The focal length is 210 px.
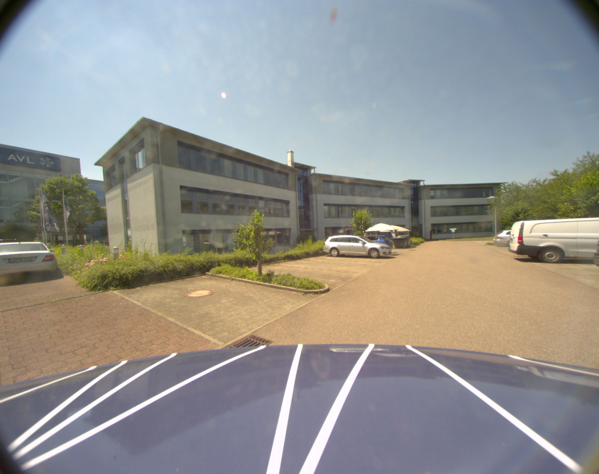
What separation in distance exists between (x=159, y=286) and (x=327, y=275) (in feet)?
19.6

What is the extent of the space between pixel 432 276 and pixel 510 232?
6.98 metres

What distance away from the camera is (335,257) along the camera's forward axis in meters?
14.3

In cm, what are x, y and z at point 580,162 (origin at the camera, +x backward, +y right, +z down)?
(-2133, 2835, -778)

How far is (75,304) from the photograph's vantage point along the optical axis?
5.31m

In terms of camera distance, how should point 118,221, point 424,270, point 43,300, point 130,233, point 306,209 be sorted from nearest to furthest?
point 43,300
point 424,270
point 130,233
point 118,221
point 306,209

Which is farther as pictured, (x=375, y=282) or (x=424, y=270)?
(x=424, y=270)

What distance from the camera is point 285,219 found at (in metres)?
24.0

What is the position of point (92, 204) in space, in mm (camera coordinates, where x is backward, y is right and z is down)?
(-29827, -29579, -4850)

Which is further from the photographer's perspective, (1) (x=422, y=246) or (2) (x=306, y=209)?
(2) (x=306, y=209)

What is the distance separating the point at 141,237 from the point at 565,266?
23525mm

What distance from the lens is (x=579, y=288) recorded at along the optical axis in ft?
18.0

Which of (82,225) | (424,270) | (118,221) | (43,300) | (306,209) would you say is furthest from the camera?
(82,225)

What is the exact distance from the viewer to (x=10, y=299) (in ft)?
19.6

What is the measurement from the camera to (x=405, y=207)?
36738 millimetres

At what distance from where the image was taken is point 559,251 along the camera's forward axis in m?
8.97

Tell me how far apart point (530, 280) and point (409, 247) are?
47.4 feet

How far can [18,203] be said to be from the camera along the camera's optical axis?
102ft

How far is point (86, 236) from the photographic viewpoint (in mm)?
33409

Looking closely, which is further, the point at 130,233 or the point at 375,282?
the point at 130,233

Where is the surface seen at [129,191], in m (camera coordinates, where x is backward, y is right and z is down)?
(-16.81, -13.71, -3.80)

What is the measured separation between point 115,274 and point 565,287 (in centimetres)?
1265

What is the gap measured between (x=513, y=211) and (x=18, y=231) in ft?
187
